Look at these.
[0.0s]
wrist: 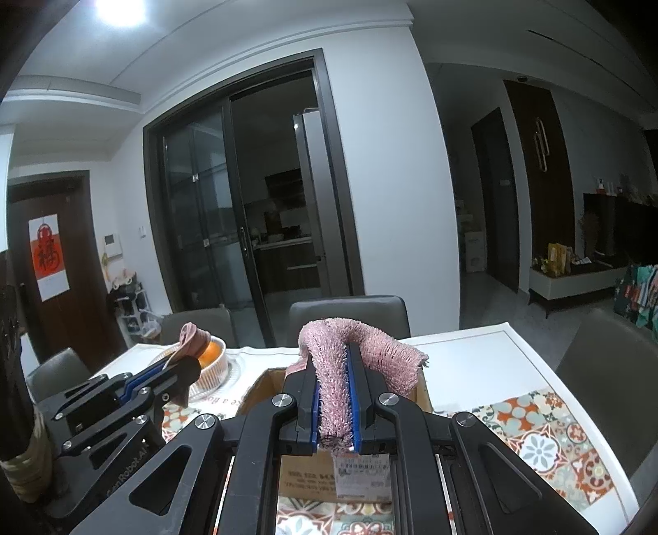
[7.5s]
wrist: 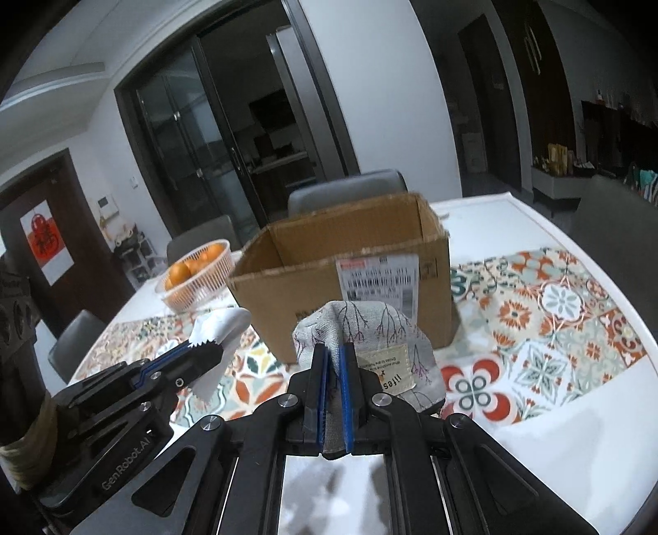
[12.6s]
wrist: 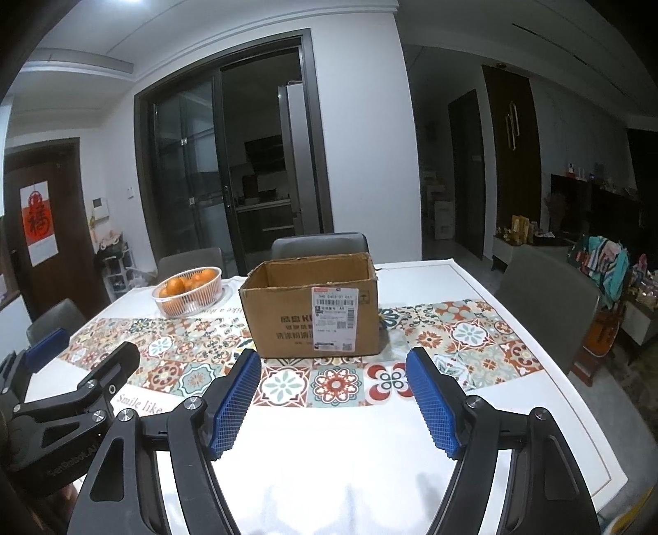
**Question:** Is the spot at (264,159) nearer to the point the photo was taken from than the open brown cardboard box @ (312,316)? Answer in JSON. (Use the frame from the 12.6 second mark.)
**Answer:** {"result": false}

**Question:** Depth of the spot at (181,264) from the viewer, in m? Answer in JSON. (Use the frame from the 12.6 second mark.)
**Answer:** {"result_m": 0.94}

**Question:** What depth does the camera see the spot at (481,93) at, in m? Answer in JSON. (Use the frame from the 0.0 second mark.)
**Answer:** {"result_m": 1.88}

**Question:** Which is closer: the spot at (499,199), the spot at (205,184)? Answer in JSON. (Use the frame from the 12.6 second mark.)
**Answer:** {"result": "spot at (205,184)"}

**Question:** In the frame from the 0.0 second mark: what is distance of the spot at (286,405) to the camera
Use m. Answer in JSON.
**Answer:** {"result_m": 0.07}

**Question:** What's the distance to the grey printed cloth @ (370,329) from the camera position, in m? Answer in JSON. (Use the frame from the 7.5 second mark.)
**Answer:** {"result_m": 0.12}

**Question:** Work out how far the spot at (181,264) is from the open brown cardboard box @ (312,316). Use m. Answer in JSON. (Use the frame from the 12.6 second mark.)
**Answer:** {"result_m": 0.81}

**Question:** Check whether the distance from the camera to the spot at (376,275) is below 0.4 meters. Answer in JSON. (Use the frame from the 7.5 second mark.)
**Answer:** {"result": true}

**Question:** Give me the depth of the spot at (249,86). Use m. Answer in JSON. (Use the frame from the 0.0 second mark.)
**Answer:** {"result_m": 1.26}

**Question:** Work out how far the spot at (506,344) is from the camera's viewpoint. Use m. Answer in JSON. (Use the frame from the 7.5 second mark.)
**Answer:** {"result_m": 0.25}

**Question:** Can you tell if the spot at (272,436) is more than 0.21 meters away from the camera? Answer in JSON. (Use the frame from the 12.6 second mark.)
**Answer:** {"result": true}

